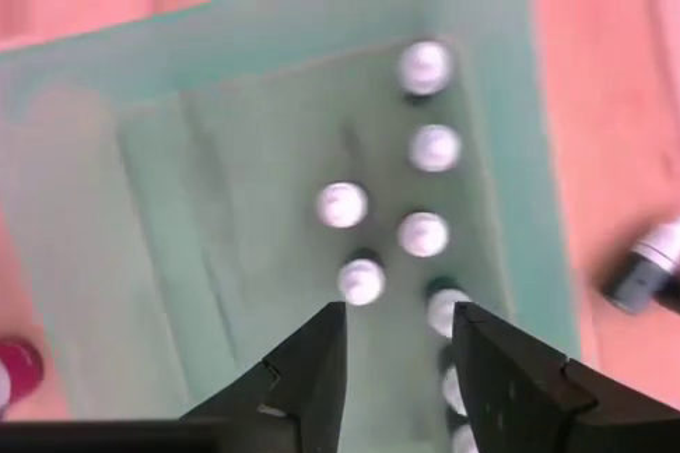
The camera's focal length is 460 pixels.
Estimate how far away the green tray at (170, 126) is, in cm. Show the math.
True size ≈ 26.3 cm
Edge pixels: (33, 298), (557, 217)
Size in pixels = sqrt((557 - 33)^2 + (298 - 217)^2) = 530 px
Distance = focal length * true size / size in pixels = 460 * 26.3 / 530 = 22.8 cm
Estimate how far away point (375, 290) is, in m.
0.180
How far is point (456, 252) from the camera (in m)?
0.215
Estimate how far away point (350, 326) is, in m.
0.224
